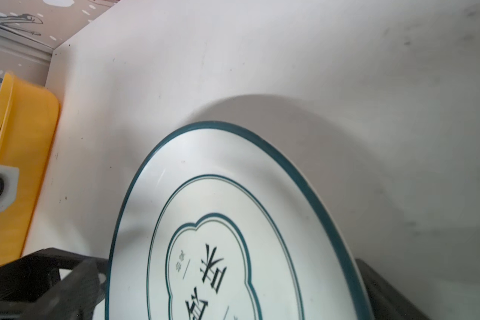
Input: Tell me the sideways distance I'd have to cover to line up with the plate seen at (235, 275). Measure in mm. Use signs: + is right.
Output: +8
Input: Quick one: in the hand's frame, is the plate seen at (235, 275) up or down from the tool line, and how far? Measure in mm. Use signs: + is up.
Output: -31
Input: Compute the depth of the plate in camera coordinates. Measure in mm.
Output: 127
